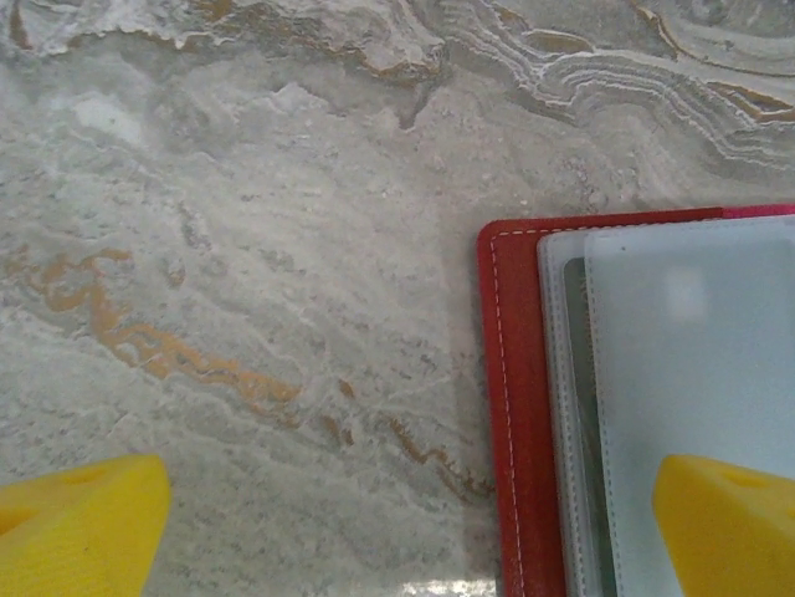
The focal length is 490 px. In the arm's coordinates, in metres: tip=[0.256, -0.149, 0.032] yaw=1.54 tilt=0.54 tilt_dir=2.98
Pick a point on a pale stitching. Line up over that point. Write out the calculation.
Pale stitching: pixel (506, 412)
Going straight down, the gripper lands at: (404, 460)
Gap right in the picture ≈ 0.023 m
Gap up in the picture ≈ 0.011 m
Picture right, in the arm's axes = (cos(yaw), sin(yaw)) = (cos(1.54), sin(1.54)) = (0.031, 1.000)
Picture up, in the arm's axes = (-sin(yaw), cos(yaw)) = (-1.000, 0.031)
Move = gap right · picture right + gap up · picture up = 0.023 · (0.031, 1.000) + 0.011 · (-1.000, 0.031) = (-0.010, 0.023) m
Goal = tip + move = (0.256, -0.149) + (-0.010, 0.023) = (0.246, -0.126) m
Length of the move = √((-0.010)² + 0.023²) = 0.025 m
Already lined up (within 0.02 m)? 0.025 ≥ 0.02, so no
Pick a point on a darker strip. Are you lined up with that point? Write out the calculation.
Darker strip: pixel (580, 374)
Going straight down, the gripper lands at: (404, 460)
Gap right in the picture ≈ 0.038 m
Gap up in the picture ≈ 0.019 m
Picture right, in the arm's axes = (cos(yaw), sin(yaw)) = (cos(1.54), sin(1.54)) = (0.031, 1.000)
Picture up, in the arm's axes = (-sin(yaw), cos(yaw)) = (-1.000, 0.031)
Move = gap right · picture right + gap up · picture up = 0.038 · (0.031, 1.000) + 0.019 · (-1.000, 0.031) = (-0.018, 0.039) m
Goal = tip + move = (0.256, -0.149) + (-0.018, 0.039) = (0.238, -0.110) m
Length of the move = √((-0.018)² + 0.039²) = 0.043 m
Lined up (within 0.02 m)? 0.043 ≥ 0.02, so no
